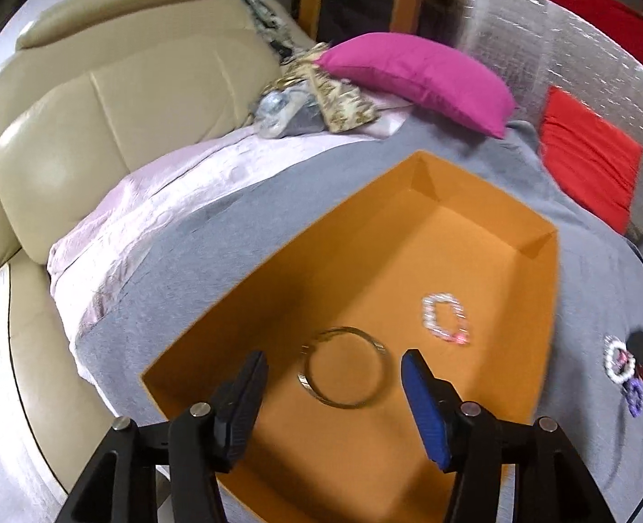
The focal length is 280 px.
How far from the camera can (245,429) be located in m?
0.072

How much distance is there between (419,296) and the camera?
238 millimetres

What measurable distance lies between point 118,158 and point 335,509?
507 mm

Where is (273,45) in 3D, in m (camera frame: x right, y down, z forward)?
(-0.133, -0.578, 0.576)

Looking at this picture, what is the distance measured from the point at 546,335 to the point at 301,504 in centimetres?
21.0

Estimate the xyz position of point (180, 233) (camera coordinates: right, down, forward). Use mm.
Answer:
(-157, -33, 285)

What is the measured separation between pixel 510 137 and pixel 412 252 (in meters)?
0.465

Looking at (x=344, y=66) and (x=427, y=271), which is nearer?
(x=427, y=271)

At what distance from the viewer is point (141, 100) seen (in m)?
0.345

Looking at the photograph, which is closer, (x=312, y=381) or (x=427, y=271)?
(x=312, y=381)

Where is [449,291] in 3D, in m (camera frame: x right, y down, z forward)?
(0.121, 0.027, 0.244)

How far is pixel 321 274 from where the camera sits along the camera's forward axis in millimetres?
250

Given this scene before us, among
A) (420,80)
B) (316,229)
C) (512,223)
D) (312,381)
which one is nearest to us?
(312,381)

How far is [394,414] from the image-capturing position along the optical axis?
169mm

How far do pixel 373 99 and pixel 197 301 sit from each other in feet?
1.729

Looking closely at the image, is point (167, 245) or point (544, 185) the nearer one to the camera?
point (167, 245)

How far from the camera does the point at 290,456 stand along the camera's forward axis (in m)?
0.148

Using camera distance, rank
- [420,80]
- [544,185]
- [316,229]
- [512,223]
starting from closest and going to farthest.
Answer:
[316,229] < [512,223] < [420,80] < [544,185]

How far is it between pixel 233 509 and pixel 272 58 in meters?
0.794

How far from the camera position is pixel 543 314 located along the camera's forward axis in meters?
0.182

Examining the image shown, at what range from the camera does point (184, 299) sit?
23.5 centimetres

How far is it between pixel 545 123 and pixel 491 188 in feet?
2.273

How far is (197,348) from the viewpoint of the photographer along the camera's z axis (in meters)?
0.159
